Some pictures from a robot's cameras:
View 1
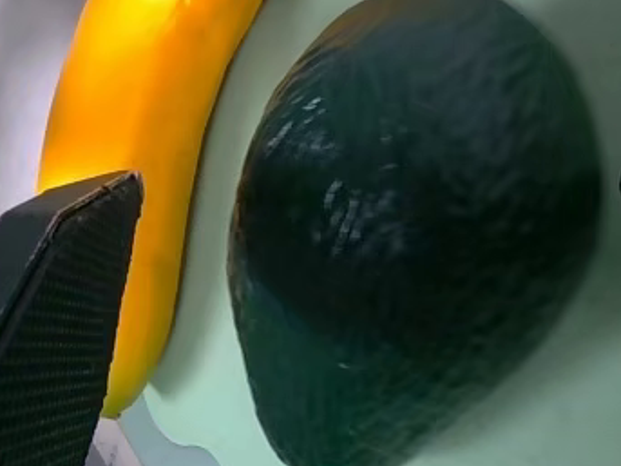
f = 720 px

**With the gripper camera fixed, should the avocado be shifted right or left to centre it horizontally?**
left

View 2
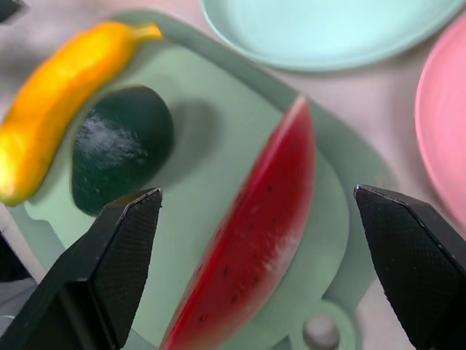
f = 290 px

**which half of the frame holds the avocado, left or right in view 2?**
left

